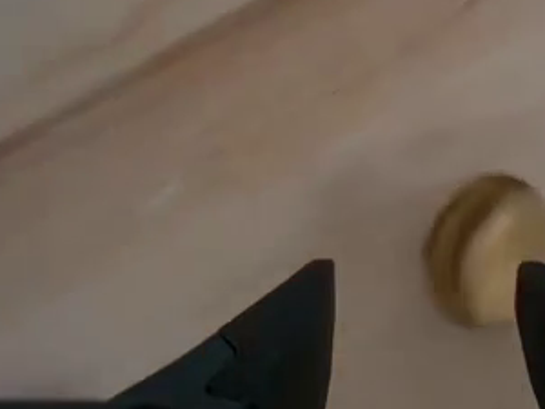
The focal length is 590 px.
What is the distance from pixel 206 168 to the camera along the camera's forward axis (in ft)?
0.528

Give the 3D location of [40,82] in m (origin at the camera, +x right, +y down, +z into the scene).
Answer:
(-0.059, -0.032, 0.165)

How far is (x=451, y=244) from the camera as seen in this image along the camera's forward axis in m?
0.145

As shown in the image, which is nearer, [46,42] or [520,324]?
[520,324]

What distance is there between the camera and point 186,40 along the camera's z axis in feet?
0.529

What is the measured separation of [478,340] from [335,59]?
0.281 feet

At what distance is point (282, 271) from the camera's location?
6.26 inches

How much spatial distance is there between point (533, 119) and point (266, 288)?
86 millimetres

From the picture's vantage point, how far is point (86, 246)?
16.4 cm

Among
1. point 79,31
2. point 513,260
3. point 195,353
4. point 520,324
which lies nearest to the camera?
point 195,353

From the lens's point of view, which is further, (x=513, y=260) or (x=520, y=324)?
(x=513, y=260)

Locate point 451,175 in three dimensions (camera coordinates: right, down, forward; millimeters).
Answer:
(49, -8, 154)

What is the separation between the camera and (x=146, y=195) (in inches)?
6.40

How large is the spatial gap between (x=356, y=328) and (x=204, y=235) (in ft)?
0.155

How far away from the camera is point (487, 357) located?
15.3cm

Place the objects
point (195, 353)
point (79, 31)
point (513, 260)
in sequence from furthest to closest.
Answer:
point (79, 31) → point (513, 260) → point (195, 353)

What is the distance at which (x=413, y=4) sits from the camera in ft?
0.508

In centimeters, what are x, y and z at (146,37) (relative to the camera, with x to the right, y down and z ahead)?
(-3.2, -4.4, 16.2)

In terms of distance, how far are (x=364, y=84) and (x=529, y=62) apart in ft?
0.152

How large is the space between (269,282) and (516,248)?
65 mm

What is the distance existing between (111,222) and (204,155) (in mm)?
30

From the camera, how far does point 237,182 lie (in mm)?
160
